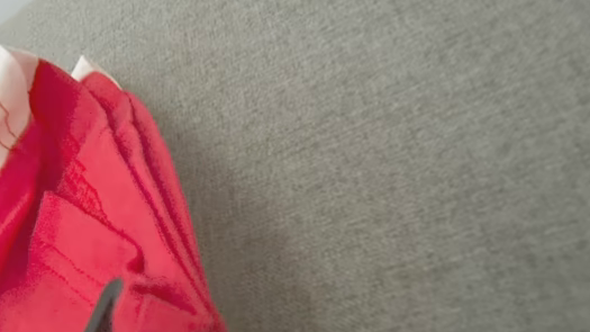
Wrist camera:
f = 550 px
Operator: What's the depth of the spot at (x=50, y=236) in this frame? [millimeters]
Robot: ~134 mm
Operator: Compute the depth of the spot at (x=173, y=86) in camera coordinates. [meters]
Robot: ~0.151 m
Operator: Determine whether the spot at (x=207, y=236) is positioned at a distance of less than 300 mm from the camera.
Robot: Yes
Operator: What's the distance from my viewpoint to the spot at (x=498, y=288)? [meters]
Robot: ~0.089 m
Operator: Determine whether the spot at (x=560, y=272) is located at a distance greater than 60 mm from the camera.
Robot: Yes
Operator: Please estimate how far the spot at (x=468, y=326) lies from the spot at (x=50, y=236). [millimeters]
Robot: ~101 mm
